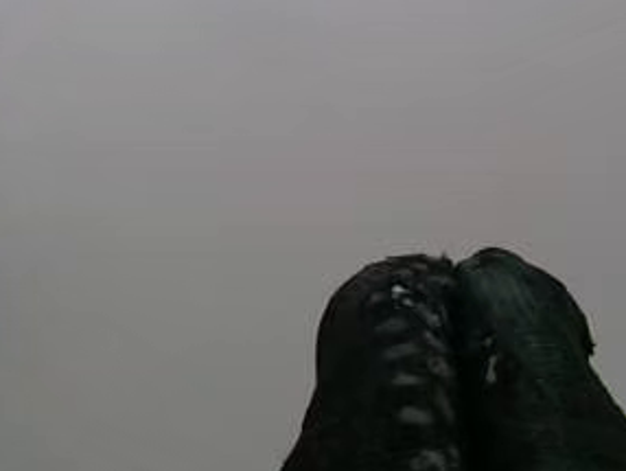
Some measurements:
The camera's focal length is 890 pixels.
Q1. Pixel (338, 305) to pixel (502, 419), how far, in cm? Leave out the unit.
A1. 2.4

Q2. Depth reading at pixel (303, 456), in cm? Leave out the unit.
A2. 6.6

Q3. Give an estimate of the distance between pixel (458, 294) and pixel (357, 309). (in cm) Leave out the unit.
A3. 1.0

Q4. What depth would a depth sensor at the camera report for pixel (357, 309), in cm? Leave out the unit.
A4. 8.0

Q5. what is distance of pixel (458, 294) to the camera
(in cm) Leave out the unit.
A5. 8.3

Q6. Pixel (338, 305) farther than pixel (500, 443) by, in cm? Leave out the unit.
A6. 2.1

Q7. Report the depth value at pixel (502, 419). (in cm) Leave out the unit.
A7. 6.5

